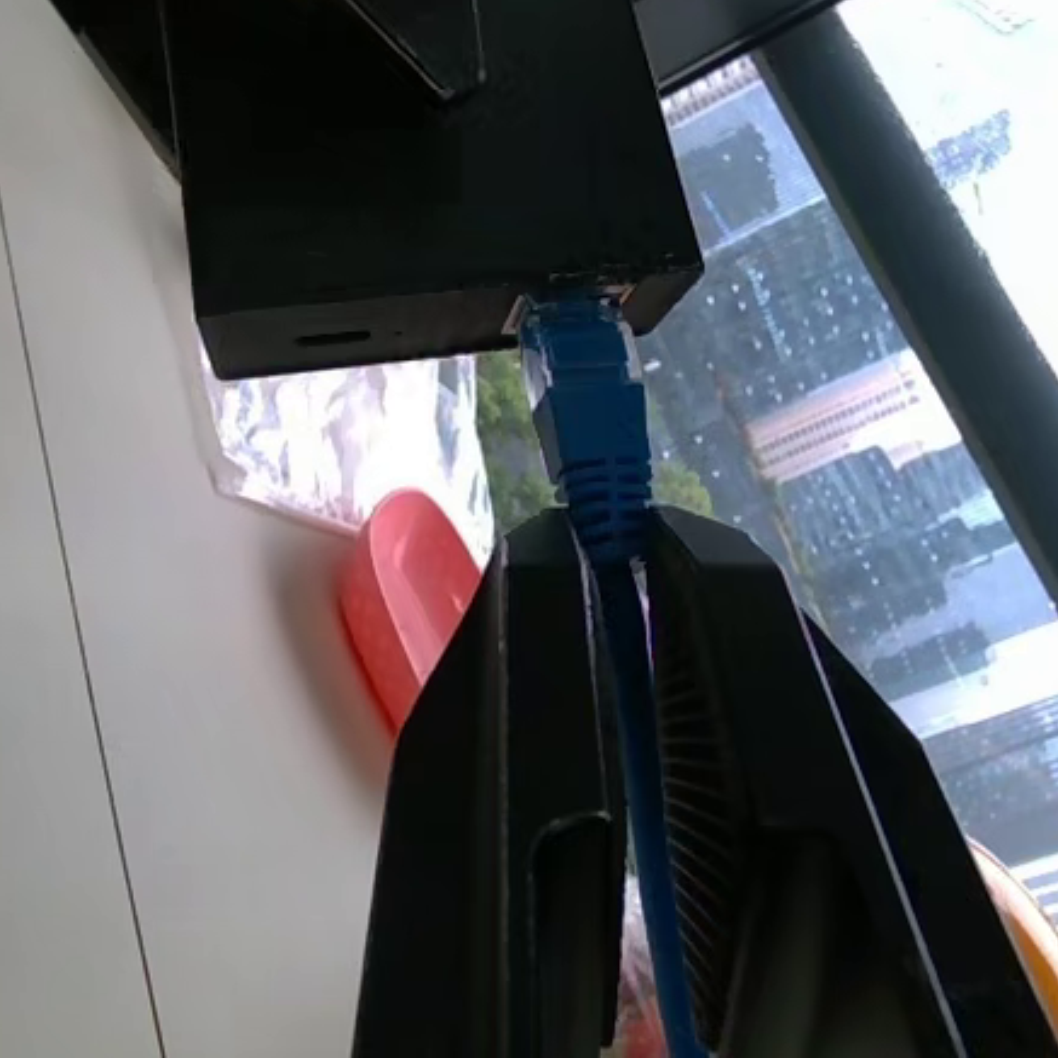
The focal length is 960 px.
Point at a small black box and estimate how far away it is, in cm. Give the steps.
Pixel: (374, 223)
Edge pixels: (183, 175), (662, 124)
Size in pixels = √((662 − 183)² + (175 − 124)²) = 482 px
Physical size ≈ 5.8 cm
Depth = focal length × physical size ÷ size in pixels = 960 × 5.8 ÷ 482 = 11.6 cm
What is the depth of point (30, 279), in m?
0.37
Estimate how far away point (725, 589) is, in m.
0.07
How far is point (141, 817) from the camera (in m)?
0.28
